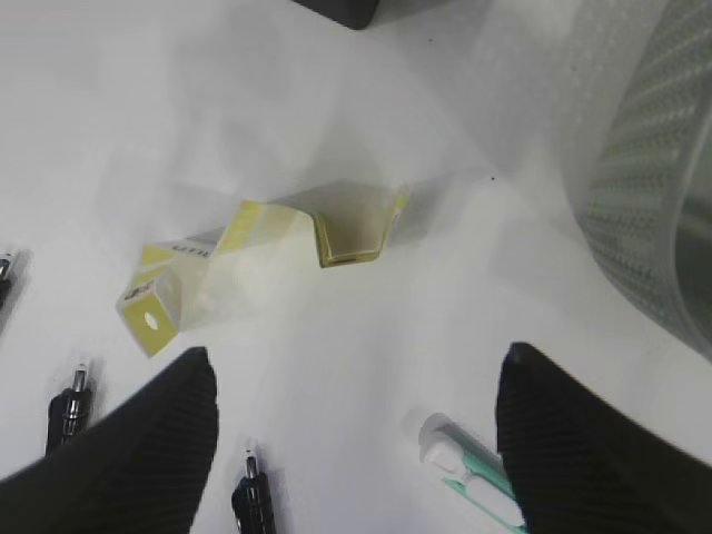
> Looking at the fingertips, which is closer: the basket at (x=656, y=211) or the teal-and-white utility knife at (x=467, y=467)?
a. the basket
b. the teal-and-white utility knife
a.
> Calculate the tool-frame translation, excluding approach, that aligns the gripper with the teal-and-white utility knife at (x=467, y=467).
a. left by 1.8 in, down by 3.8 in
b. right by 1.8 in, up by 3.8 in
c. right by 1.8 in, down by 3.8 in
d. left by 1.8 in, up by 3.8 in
c.
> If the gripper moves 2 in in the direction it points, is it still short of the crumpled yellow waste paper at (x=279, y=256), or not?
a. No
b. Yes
b.
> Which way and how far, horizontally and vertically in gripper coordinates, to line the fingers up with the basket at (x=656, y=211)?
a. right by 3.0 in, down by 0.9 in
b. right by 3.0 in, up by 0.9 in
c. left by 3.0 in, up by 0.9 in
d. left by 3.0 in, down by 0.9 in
b.
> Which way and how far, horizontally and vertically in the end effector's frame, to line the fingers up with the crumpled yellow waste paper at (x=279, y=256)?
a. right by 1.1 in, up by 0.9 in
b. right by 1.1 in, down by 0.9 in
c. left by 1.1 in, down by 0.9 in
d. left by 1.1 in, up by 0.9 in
c.
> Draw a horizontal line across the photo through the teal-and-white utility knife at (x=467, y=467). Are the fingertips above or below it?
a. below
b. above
b.
